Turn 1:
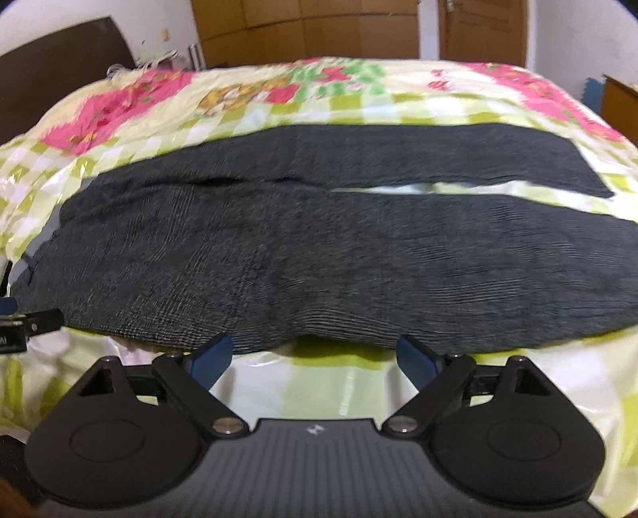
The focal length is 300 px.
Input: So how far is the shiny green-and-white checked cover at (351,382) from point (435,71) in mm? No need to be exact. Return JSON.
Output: {"value_mm": 779}
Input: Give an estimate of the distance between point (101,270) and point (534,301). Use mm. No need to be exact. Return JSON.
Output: {"value_mm": 369}
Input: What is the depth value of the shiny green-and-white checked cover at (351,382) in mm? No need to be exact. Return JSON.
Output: {"value_mm": 160}
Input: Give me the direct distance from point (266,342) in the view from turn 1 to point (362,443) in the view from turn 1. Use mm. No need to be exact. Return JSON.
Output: {"value_mm": 135}
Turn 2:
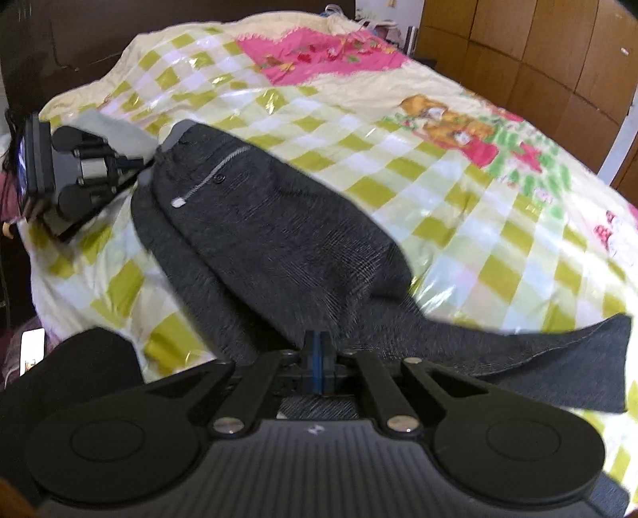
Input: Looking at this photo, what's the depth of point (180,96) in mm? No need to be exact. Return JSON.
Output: {"value_mm": 545}
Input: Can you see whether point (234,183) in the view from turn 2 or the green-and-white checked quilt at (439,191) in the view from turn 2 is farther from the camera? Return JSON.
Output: {"value": "green-and-white checked quilt at (439,191) in the view from turn 2"}
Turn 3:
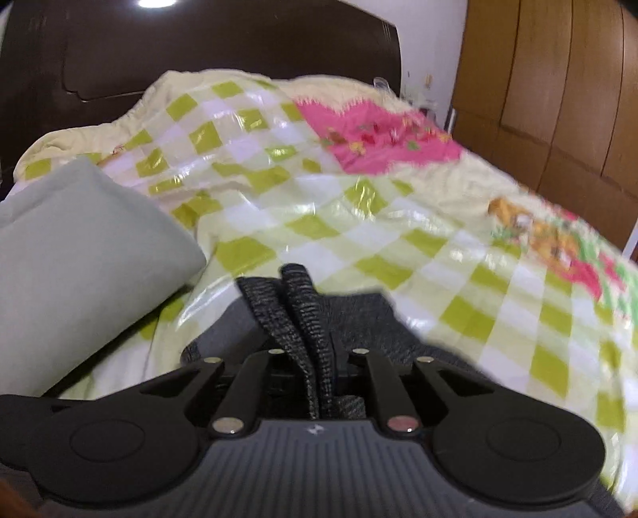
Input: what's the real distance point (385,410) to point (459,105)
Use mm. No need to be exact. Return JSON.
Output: {"value_mm": 2319}
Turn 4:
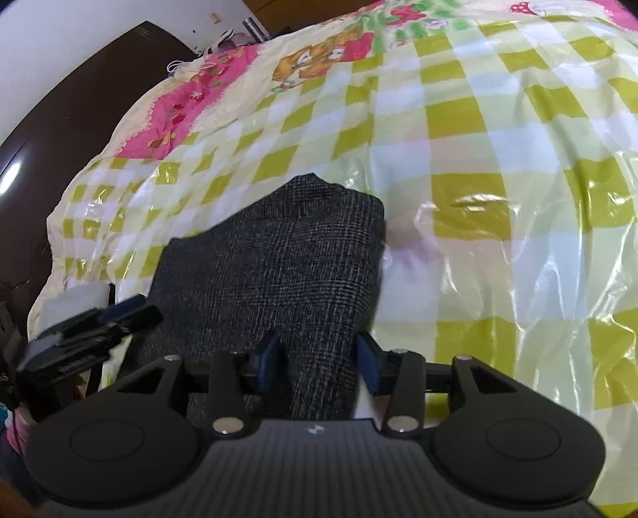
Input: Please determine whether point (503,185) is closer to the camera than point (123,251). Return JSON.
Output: {"value": true}
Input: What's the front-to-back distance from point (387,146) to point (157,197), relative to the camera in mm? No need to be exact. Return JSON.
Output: {"value_mm": 282}
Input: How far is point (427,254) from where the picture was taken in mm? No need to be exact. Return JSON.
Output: {"value_mm": 183}
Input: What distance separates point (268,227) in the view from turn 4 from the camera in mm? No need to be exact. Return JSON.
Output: {"value_mm": 185}
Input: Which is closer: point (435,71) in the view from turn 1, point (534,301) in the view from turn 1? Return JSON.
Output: {"value": "point (534,301) in the view from turn 1"}
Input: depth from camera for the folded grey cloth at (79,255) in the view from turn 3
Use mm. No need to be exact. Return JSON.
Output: {"value_mm": 181}
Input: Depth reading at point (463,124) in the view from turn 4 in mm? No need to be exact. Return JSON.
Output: {"value_mm": 216}
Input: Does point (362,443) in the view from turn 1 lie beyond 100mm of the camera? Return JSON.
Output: {"value": false}
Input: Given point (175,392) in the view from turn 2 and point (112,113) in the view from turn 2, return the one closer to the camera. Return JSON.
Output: {"value": "point (175,392) in the view from turn 2"}
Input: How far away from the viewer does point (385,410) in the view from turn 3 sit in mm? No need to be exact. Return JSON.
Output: {"value_mm": 60}
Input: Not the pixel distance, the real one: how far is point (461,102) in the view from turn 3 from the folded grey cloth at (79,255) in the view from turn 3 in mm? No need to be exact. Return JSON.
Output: {"value_mm": 2321}
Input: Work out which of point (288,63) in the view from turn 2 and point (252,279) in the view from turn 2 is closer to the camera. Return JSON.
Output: {"value": "point (252,279) in the view from turn 2"}
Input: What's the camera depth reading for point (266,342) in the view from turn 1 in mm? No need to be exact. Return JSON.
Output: {"value_mm": 179}
